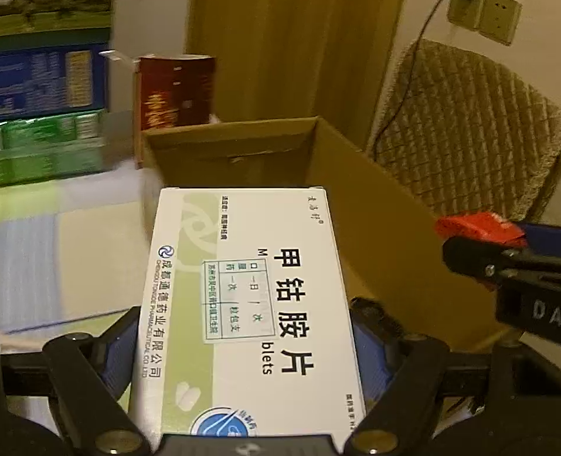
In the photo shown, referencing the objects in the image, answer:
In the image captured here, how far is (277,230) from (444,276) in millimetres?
247

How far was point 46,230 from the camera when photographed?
0.45 m

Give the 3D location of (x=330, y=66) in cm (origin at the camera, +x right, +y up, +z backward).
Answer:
(11.1, 34.3, -88.7)

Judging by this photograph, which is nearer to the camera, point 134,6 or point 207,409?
point 207,409

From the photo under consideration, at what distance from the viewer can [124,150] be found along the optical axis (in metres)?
0.61

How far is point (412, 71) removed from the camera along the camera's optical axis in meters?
0.83

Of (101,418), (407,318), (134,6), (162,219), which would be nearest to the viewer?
(101,418)

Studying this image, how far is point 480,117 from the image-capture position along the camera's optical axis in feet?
2.36

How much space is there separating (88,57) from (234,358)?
1.512 ft

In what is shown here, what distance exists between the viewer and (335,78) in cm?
91.2

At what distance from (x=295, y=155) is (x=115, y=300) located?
25.9 cm

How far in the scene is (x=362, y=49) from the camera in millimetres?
900

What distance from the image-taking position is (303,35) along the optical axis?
80.5cm

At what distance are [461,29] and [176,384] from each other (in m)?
0.88

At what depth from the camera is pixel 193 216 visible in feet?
0.53

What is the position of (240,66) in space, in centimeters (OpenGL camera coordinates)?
(-7.2, 30.3, -78.1)

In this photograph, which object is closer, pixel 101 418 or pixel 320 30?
pixel 101 418
